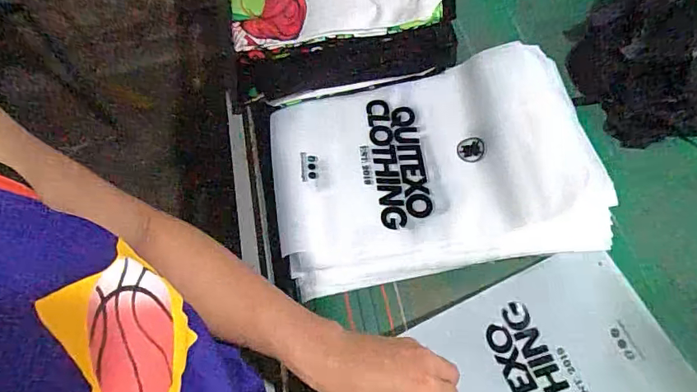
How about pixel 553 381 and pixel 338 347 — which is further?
pixel 553 381

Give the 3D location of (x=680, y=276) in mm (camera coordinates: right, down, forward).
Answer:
(428, 103, 599)

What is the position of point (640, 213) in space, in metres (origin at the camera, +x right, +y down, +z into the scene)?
(0.397, 0.024, 0.630)

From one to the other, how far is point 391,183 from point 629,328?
0.331 metres

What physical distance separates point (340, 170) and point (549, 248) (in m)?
0.276

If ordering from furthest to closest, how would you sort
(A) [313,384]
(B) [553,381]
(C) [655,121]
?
(C) [655,121]
(B) [553,381]
(A) [313,384]

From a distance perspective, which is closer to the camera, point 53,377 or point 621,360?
point 53,377

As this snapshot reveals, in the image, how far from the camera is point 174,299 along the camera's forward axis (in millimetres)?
347

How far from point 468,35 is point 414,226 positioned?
17.43 inches

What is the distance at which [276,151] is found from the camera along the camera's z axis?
2.081ft

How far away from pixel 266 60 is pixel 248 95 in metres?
0.066

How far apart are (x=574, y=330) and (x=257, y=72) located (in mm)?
520

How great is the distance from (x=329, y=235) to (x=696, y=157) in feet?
1.720

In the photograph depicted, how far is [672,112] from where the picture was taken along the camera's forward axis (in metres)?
0.657

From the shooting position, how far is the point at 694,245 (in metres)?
0.612

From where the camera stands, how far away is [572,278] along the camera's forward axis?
0.561 meters

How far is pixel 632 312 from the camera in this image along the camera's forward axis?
55.8 centimetres

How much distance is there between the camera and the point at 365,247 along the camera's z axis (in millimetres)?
563

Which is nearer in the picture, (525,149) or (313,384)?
(313,384)

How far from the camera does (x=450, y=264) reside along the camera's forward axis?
0.569 m

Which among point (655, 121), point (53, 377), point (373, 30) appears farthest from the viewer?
point (655, 121)

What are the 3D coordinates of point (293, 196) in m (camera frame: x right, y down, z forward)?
(-0.071, 0.000, 0.593)

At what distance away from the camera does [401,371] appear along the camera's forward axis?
38.2 cm
